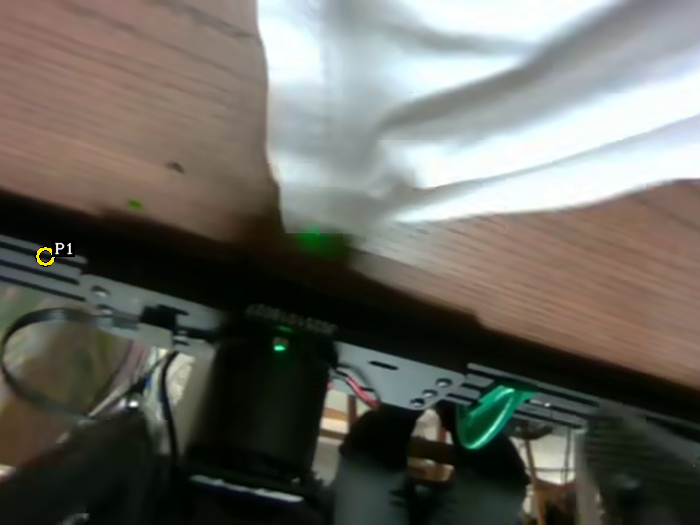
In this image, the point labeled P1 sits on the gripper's left.
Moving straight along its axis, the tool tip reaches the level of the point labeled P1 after 14 cm.
